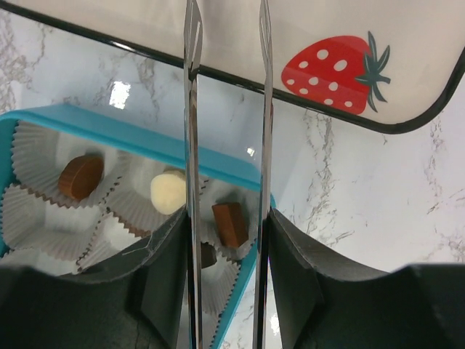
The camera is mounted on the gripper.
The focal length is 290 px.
In standard image coordinates, is the x value of the white strawberry-printed tray at pixel [378, 65] less than half the image width?

No

Where should a robot be, right or left of the marble, to pull it away from the side edge of the picture it's nearest?

Left

If this picture were projected onto a translucent screen, which side would the marble be on for someone watching from behind it: left or right?

Left

